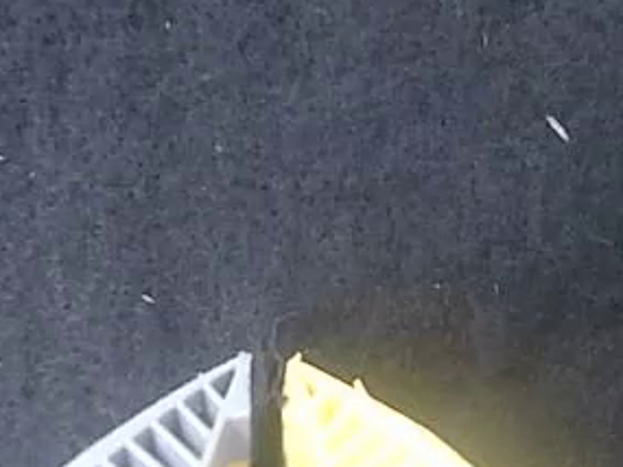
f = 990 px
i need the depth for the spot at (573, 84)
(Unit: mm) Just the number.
135
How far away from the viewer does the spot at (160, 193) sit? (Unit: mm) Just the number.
139
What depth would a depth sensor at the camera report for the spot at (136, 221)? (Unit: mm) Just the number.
139
